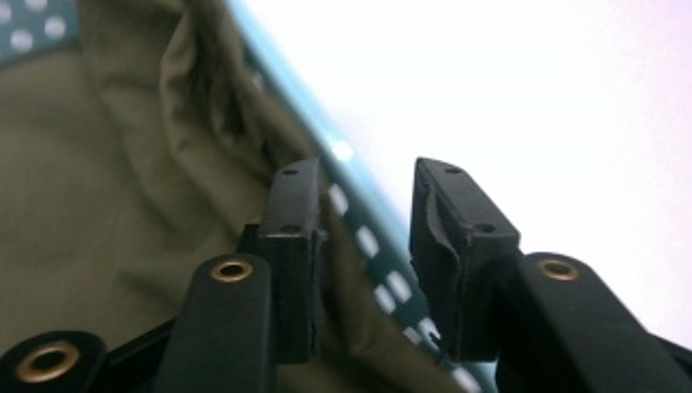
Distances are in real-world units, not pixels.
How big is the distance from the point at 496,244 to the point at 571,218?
0.583 feet

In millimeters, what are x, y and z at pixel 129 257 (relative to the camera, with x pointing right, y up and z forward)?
(-82, -23, 171)

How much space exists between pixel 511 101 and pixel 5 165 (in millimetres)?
243

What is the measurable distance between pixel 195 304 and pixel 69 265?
13.2cm

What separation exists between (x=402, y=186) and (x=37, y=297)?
161mm

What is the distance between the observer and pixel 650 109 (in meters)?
0.269

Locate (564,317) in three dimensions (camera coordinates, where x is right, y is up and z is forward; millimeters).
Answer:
(31, -17, 65)

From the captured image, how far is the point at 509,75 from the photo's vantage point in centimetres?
26.7

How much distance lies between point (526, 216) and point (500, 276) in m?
0.165

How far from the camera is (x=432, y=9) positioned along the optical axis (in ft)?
0.920

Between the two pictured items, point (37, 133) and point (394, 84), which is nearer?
point (37, 133)

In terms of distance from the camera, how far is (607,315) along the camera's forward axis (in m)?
0.065

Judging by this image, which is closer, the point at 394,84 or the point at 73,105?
the point at 73,105

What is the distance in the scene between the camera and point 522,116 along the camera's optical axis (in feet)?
0.844

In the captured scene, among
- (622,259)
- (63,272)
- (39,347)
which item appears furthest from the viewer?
(622,259)

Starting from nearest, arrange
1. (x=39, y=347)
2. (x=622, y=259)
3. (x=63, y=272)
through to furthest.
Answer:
(x=39, y=347), (x=63, y=272), (x=622, y=259)

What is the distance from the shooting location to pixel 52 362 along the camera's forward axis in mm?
62

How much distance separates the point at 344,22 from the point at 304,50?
0.103 feet

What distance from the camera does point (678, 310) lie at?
221 mm

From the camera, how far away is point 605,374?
0.180 ft

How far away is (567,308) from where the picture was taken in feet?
0.218

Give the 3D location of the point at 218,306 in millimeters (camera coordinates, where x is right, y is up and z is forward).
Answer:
(-19, -16, 66)

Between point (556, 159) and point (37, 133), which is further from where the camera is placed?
point (556, 159)
